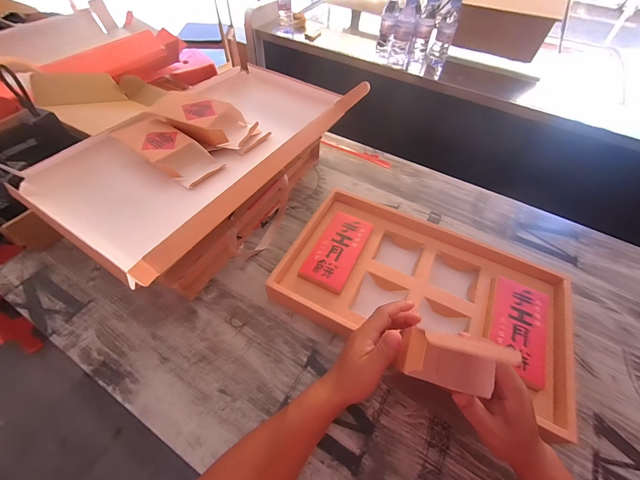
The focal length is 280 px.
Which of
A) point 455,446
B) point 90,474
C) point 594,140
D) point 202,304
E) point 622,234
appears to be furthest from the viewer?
point 622,234

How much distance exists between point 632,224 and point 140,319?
156.1 centimetres

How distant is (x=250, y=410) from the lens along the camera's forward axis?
1.376 feet

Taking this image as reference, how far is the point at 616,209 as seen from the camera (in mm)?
1008

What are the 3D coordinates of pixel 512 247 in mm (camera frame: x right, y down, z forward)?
(430, 16, 622)

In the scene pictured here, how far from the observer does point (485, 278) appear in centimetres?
53.1

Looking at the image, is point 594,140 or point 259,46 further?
point 259,46

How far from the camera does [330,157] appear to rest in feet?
2.614

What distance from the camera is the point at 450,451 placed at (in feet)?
1.308

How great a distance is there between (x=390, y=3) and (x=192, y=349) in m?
1.118

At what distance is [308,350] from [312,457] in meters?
0.144

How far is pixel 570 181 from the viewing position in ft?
3.327

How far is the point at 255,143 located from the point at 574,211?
126.9 cm

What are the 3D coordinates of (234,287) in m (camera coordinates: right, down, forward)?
(-0.166, 0.092, 0.539)

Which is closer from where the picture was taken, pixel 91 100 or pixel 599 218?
pixel 91 100

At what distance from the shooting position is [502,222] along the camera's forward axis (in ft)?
2.182

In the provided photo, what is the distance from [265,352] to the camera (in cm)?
46.8

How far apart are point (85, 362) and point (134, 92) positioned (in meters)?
0.890

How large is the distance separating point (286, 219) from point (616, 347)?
668mm

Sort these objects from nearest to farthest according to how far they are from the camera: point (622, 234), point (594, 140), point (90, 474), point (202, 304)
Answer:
point (202, 304)
point (594, 140)
point (90, 474)
point (622, 234)

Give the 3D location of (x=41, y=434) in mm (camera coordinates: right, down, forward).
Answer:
(-997, 695, 994)

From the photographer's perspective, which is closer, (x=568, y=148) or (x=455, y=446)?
(x=455, y=446)

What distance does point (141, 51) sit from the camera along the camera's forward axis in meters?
0.942
